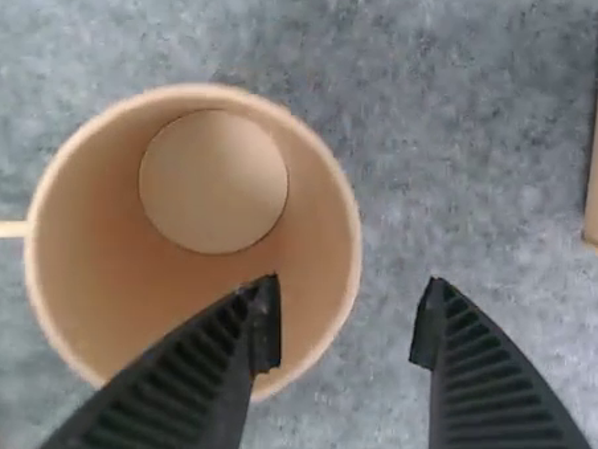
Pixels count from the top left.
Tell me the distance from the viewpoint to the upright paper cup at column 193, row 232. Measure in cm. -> 22.4 cm
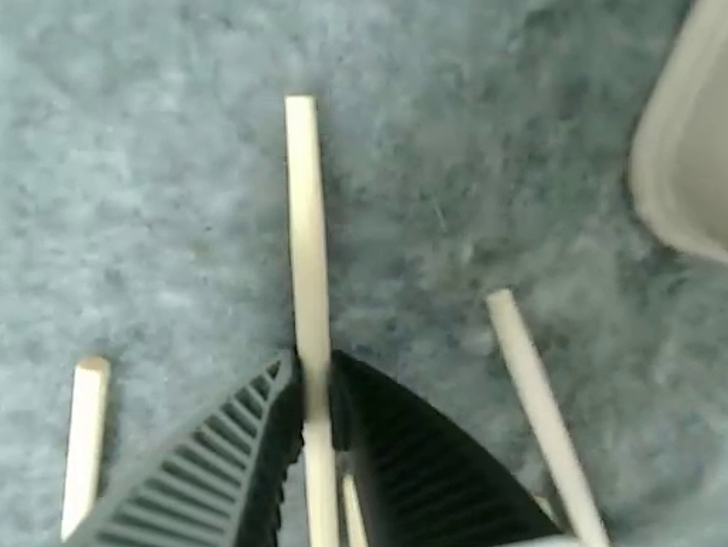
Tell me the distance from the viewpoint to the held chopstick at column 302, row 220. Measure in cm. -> 10.4 cm
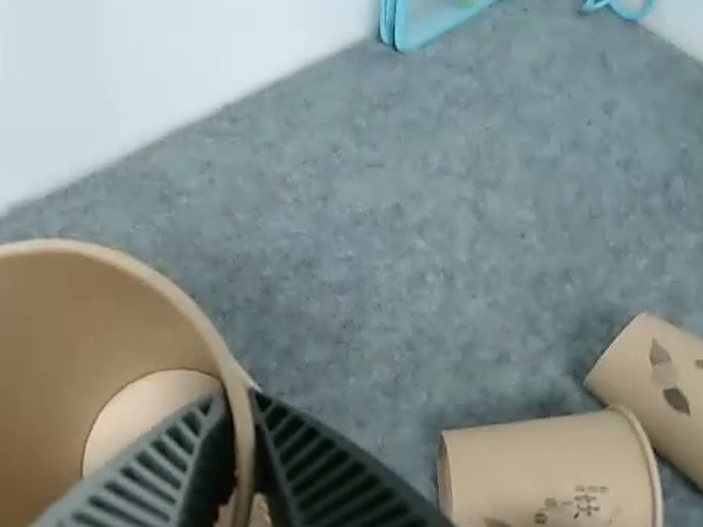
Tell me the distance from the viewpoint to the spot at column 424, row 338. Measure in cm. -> 38.4 cm
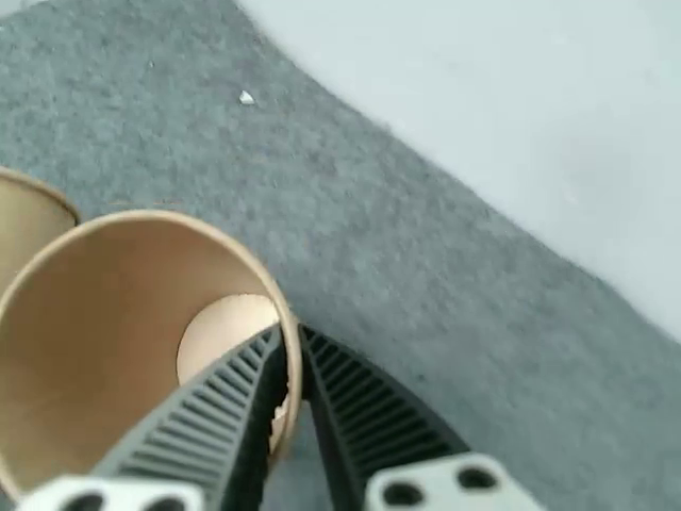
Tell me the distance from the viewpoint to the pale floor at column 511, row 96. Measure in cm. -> 25.2 cm
